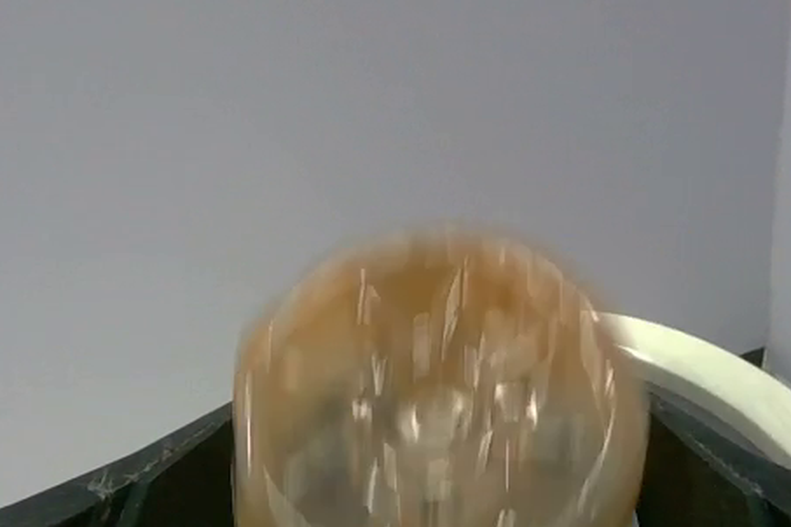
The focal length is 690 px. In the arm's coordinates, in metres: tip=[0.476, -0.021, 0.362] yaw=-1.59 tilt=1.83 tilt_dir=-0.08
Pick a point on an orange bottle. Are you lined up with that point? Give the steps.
Orange bottle: pixel (439, 459)
Going straight down, the gripper lands at: (443, 411)
Gap right in the picture: about 0.005 m
Gap up in the picture: about -0.030 m
Picture right, in the arm's axes = (cos(yaw), sin(yaw)) = (cos(-1.59), sin(-1.59)) = (-0.019, -1.000)
Picture up, in the arm's axes = (-sin(yaw), cos(yaw)) = (1.000, -0.019)
Move = gap right * picture right + gap up * picture up = 0.005 * (-0.019, -1.000) + (-0.030) * (1.000, -0.019) = (-0.030, -0.004) m
Goal = tip + move = (0.476, -0.021) + (-0.030, -0.004) = (0.446, -0.025) m
Distance to move = sqrt((-0.030)^2 + (-0.004)^2) = 0.030 m
Lined up (within 0.02 m)? 0.030 >= 0.02, so no
